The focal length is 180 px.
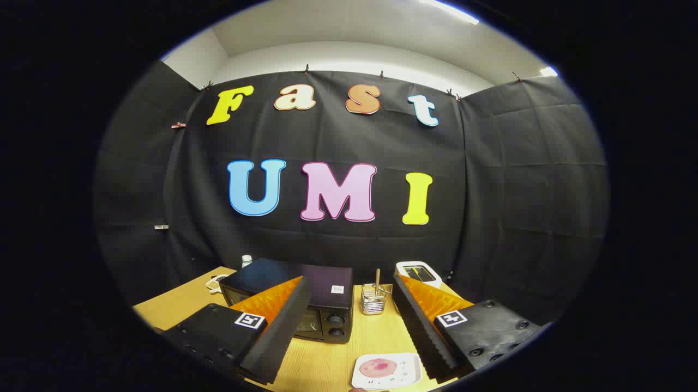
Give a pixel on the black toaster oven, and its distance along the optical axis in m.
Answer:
(324, 295), 0.336 m

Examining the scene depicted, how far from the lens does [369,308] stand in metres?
0.48

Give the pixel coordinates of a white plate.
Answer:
[406, 363]

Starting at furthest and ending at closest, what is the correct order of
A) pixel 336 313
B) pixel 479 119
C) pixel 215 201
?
pixel 479 119, pixel 215 201, pixel 336 313

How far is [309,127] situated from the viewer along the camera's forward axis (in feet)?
2.72

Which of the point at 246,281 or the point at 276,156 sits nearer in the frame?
the point at 246,281

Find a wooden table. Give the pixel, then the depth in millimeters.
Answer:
[376, 332], 376 millimeters

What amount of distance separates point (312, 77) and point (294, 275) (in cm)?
120.5

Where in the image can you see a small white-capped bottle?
(246, 262)

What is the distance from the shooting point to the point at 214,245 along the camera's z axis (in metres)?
0.73

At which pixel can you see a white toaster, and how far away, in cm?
(419, 273), 51.9 cm

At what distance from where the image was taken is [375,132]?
0.88 meters

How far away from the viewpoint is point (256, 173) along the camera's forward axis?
0.79m

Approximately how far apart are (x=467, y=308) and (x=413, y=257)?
91.2cm

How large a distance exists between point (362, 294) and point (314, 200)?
0.52 meters

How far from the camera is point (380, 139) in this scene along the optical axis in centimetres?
88.3

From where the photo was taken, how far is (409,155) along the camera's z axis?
90.4 centimetres

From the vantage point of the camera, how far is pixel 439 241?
3.031 feet

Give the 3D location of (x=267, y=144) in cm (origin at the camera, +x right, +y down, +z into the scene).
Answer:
(-44.2, -34.9, 79.5)

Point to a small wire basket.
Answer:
[373, 301]

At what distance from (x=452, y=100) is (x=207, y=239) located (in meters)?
1.93

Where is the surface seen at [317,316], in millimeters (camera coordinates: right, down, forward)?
(-74, 266, 289)

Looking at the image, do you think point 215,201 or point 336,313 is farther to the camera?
point 215,201
